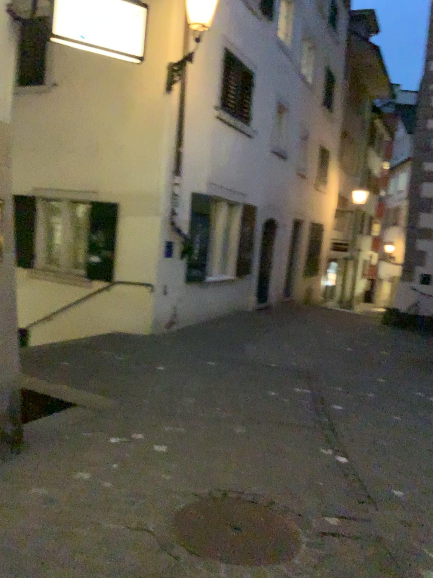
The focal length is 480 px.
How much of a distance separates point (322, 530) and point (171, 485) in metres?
0.95

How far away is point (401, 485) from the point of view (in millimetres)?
3422

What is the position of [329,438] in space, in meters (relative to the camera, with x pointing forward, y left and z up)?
(4.28, -1.01, -1.38)

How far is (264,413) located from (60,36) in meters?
3.74

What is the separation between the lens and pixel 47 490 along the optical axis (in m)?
2.81

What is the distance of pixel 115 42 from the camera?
12.3ft

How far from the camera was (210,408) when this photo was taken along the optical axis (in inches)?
188

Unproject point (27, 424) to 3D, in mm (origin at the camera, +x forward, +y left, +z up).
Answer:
(4031, 1577, -1185)

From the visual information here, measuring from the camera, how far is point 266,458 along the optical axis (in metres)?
3.71

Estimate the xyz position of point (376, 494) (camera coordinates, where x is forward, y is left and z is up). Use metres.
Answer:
(3.27, -1.09, -1.43)

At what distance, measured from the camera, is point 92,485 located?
2928 mm

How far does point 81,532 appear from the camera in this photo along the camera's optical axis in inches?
93.7

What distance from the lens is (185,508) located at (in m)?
2.78

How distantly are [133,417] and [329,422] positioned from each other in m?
1.89

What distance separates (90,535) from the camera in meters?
2.37
